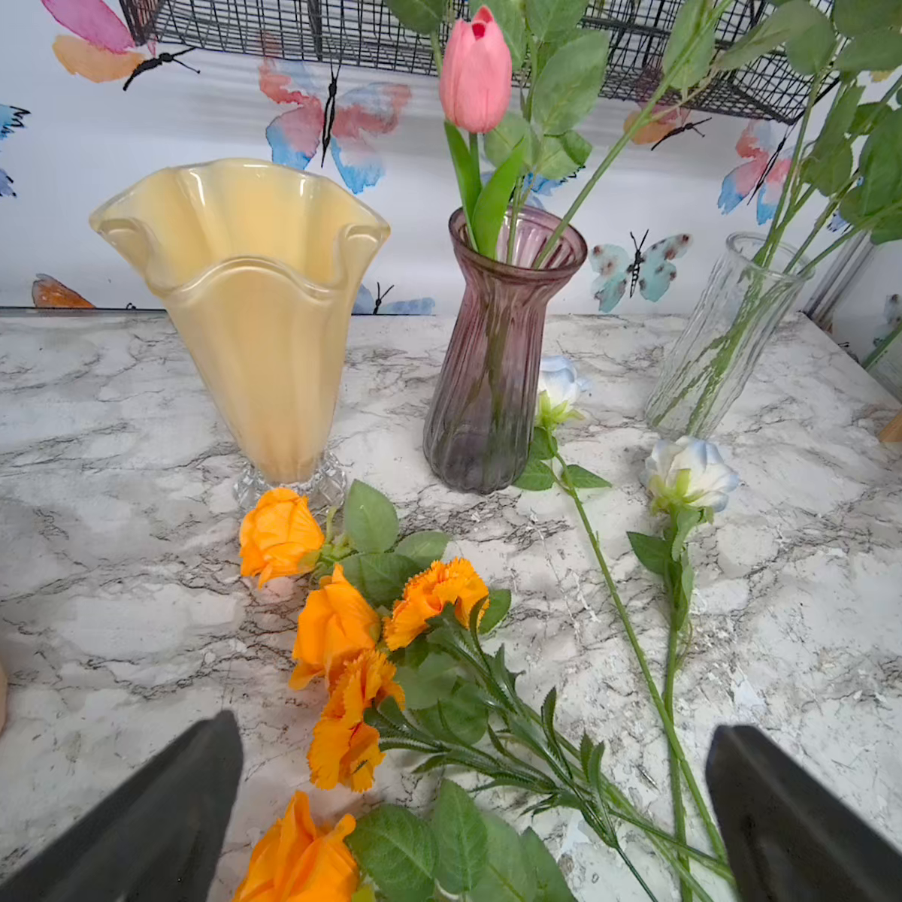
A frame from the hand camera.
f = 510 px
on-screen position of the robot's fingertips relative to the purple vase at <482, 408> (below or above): Below.
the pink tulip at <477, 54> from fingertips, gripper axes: 3 mm to the right / 143 mm up / 247 mm forward.
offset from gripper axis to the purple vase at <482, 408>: 9 mm to the right / 63 mm down.
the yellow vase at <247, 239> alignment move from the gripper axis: 150 mm to the left / 58 mm up.
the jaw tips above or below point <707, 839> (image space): Above.
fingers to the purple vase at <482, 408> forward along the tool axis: 322 mm.
